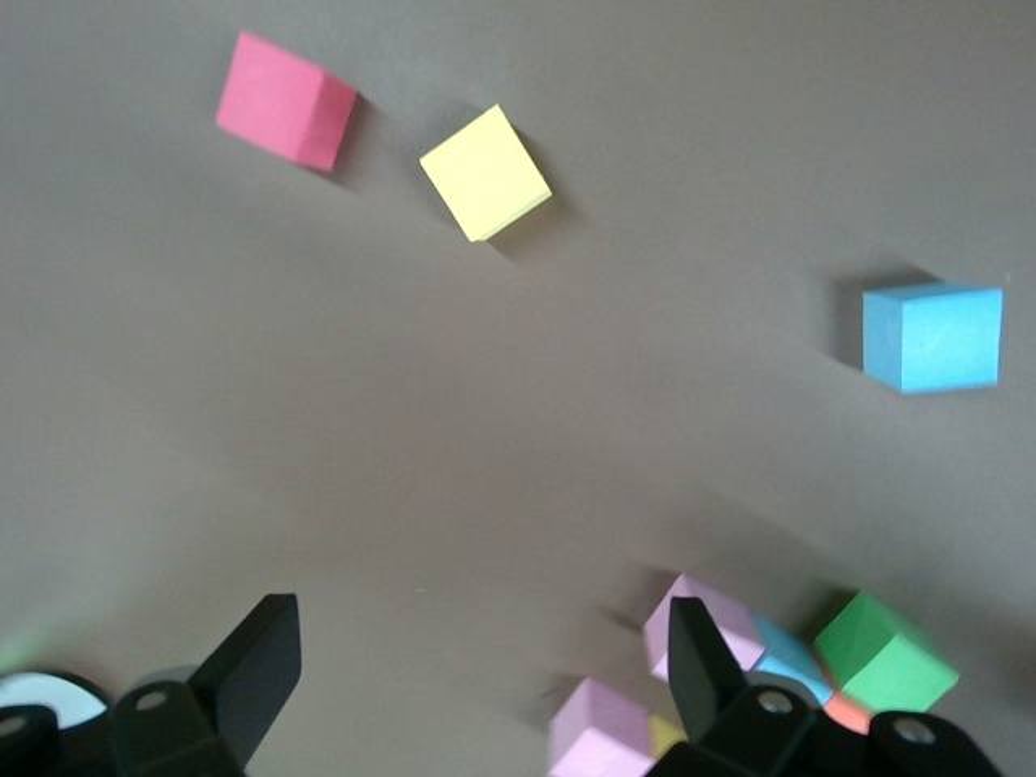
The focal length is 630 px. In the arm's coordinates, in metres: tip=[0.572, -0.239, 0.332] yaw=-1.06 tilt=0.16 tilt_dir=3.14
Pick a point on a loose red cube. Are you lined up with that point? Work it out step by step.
Loose red cube: at (287, 101)
Spot straight below the gripper: (543, 378)
Offset right in the picture ≈ -0.160 m
Offset up in the picture ≈ 0.195 m
Picture right, in the arm's axes = (cos(yaw), sin(yaw)) = (cos(-1.06), sin(-1.06)) = (0.489, -0.872)
Picture up, in the arm's axes = (-sin(yaw), cos(yaw)) = (0.872, 0.489)
Move = offset right × picture right + offset up × picture up = -0.160 × (0.489, -0.872) + 0.195 × (0.872, 0.489) = (0.092, 0.235) m
Target = tip + move = (0.572, -0.239) + (0.092, 0.235) = (0.664, -0.004) m
Length of the move = √(0.092² + 0.235²) = 0.252 m
Lined up (within 0.02 m)? 0.252 ≥ 0.02, so no
